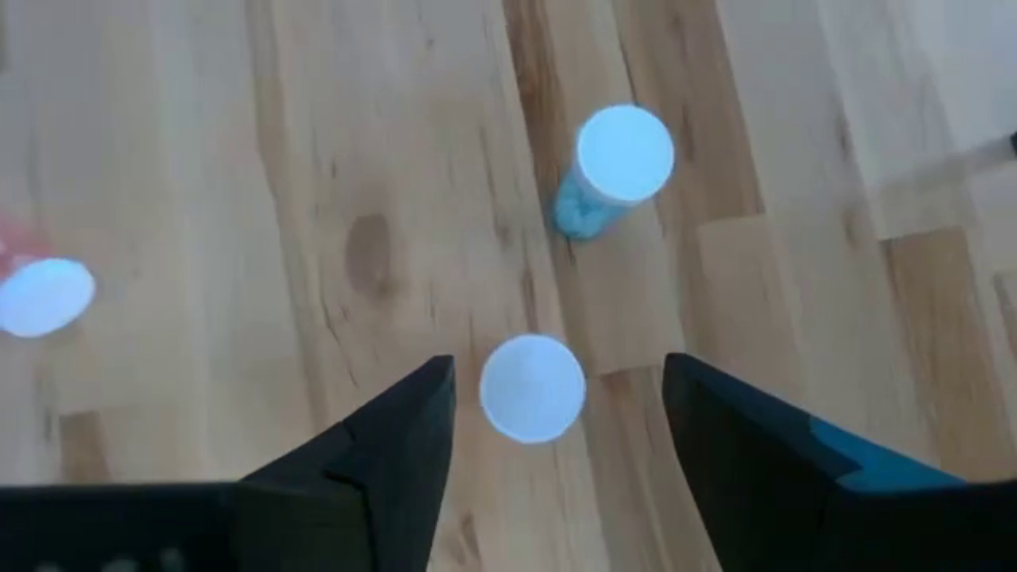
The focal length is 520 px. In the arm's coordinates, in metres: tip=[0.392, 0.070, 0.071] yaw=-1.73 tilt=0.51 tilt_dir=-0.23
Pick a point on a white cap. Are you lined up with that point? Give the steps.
White cap: at (531, 375)
Going straight down, the gripper lands at: (557, 372)
Offset right in the image: about -0.006 m
Offset up in the image: about -0.001 m
Image right, in the arm's axes = (cos(yaw), sin(yaw)) = (cos(-1.73), sin(-1.73)) = (-0.159, -0.987)
Image up, in the arm's axes = (-sin(yaw), cos(yaw)) = (0.987, -0.159)
Move = offset right * image right + offset up * image up = -0.006 * (-0.159, -0.987) + (-0.001) * (0.987, -0.159) = (0.000, 0.006) m
New position = tip + move = (0.392, 0.070) + (0.000, 0.006) = (0.392, 0.076) m
Length of the move = sqrt(0.000^2 + 0.006^2) = 0.006 m
Lined up (within 0.02 m)? 0.006 < 0.02, so yes
